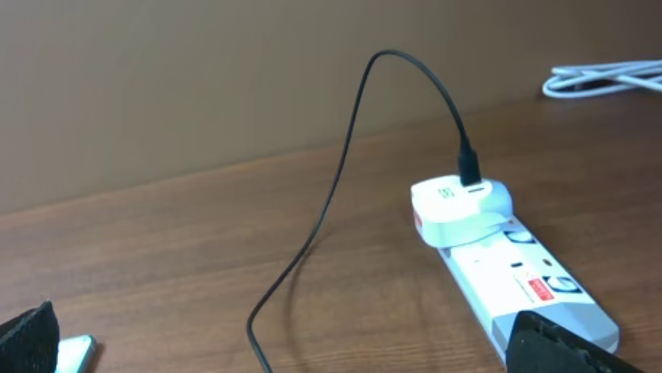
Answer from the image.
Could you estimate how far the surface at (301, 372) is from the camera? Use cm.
That's 31.8 centimetres.

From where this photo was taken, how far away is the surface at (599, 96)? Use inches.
23.1 inches.

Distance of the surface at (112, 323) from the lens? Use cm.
Its depth is about 39.3 centimetres.

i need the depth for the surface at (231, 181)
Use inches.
Around 23.0 inches.

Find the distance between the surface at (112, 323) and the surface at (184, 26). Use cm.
roughly 34.4 centimetres

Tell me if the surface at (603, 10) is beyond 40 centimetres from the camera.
yes

